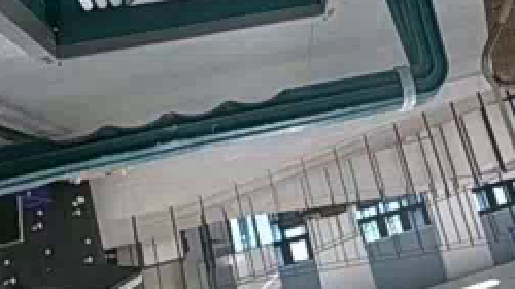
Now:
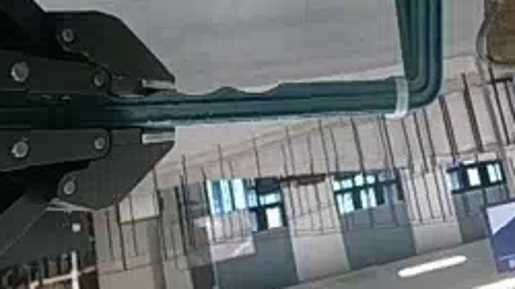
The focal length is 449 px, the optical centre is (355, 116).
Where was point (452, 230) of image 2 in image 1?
[482, 253]
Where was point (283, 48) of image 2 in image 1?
[292, 82]
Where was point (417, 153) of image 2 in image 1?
[438, 177]
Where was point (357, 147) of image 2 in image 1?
[376, 174]
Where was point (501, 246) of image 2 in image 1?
out of view
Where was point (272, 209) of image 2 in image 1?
[298, 242]
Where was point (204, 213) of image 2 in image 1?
[229, 251]
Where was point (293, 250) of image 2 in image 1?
[321, 284]
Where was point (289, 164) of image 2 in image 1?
[309, 196]
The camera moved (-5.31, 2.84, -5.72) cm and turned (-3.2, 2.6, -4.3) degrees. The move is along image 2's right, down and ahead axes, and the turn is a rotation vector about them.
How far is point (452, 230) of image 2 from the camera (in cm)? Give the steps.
Same point in image 1: (482, 253)
Lens distortion: small
Without the rotation = (482, 253) rotated by (3.2, -2.6, 4.3) degrees = (449, 233)
Parallax in x = 449 - 452 = -3 px, too small to triangulate
Depth by eye ≈ 713.5 cm
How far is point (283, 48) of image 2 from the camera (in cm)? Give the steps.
Same point in image 1: (292, 82)
Lens distortion: small
Without the rotation = (292, 82) rotated by (3.2, -2.6, 4.3) degrees = (274, 51)
Parallax in x = 274 - 283 = -9 px, too small to triangulate
Depth by eye ≈ 319.5 cm
